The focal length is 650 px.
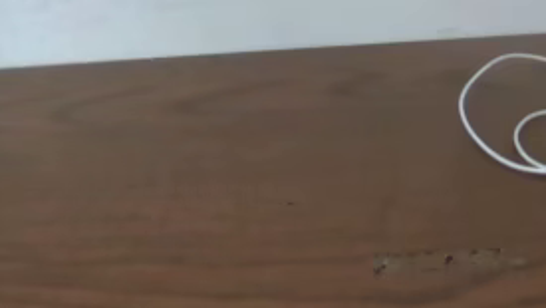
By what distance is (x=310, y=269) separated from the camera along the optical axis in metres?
0.356

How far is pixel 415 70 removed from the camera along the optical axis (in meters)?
0.552

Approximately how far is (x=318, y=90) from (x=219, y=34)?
131mm

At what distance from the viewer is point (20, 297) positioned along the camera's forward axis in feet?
1.183

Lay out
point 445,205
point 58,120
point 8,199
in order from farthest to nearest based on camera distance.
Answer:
point 58,120, point 8,199, point 445,205

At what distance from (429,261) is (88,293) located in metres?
0.190

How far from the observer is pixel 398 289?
0.338 meters

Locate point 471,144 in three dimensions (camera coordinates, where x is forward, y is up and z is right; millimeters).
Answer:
(449, 7, 138)

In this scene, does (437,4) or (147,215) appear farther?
(437,4)

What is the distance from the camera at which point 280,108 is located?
0.520 metres

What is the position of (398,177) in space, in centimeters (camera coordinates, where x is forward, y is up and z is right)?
(42.3, -1.6, 8.2)

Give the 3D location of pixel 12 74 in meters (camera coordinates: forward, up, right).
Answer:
(0.634, 0.078, -0.256)

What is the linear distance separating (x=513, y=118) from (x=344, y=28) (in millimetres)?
193

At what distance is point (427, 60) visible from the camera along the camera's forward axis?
22.40 inches

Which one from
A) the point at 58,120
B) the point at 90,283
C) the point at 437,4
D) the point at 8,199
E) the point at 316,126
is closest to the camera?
the point at 90,283

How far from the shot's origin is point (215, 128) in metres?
0.504

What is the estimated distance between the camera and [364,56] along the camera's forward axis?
58.6cm

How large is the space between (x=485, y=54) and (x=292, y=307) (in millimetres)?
335

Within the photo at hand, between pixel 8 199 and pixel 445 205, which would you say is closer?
pixel 445 205

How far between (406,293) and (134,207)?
0.187 meters

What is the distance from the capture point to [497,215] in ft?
1.250

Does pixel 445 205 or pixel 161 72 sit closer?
pixel 445 205
